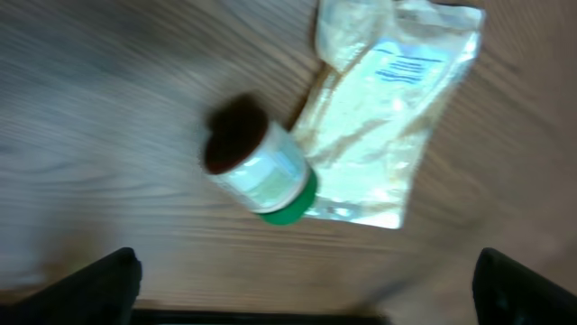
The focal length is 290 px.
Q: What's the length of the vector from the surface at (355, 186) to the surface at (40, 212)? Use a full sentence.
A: The 3D distance between the surface at (355, 186) and the surface at (40, 212) comes to 288 millimeters.
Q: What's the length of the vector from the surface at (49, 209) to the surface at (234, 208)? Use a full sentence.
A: The 3D distance between the surface at (49, 209) and the surface at (234, 208) comes to 161 millimeters.
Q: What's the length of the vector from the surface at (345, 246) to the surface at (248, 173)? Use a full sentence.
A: The 3D distance between the surface at (345, 246) and the surface at (248, 173) comes to 285 millimeters.
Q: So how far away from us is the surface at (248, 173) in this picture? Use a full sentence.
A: The distance from the camera to the surface at (248, 173) is 201 millimeters.
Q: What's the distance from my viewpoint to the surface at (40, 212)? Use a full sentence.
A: The surface at (40, 212) sits 246 millimeters from the camera.
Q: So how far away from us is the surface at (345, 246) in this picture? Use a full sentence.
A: The camera sees the surface at (345, 246) at a depth of 436 millimeters.
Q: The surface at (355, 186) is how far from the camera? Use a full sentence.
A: The surface at (355, 186) appears at a camera distance of 306 millimeters.
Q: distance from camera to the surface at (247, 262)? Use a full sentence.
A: In this image, the depth of the surface at (247, 262) is roughly 384 millimeters.
